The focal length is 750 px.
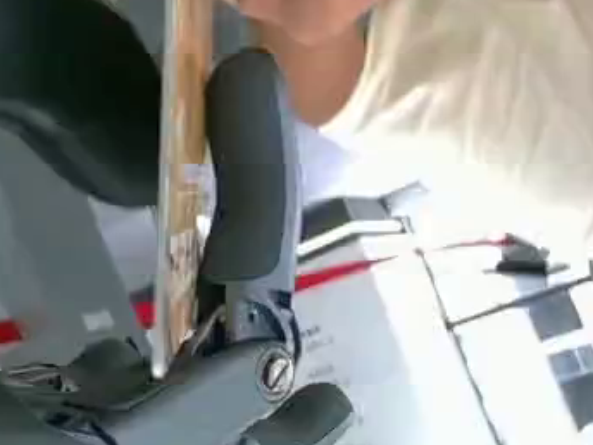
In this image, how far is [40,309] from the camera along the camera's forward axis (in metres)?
1.144

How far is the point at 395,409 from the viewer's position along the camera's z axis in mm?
5237

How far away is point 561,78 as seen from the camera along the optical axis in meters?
0.608

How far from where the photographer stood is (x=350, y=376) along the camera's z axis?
538.5 cm
